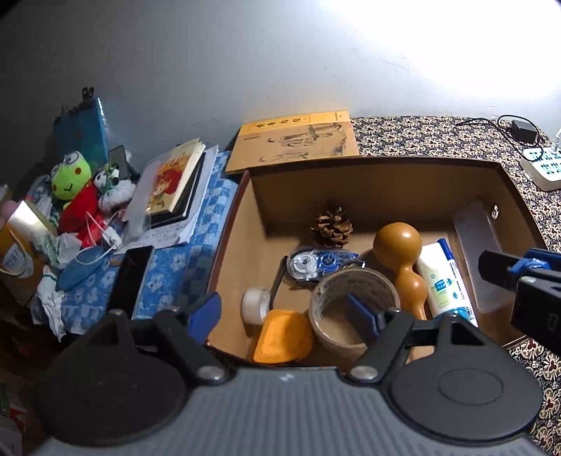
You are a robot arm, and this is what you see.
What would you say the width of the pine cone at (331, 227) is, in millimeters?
48 mm

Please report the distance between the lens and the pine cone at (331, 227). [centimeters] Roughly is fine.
Close to 31 cm.

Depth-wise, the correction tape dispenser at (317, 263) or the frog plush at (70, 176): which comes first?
The correction tape dispenser sits closer.

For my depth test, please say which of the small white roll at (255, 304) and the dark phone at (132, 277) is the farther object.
That would be the dark phone.

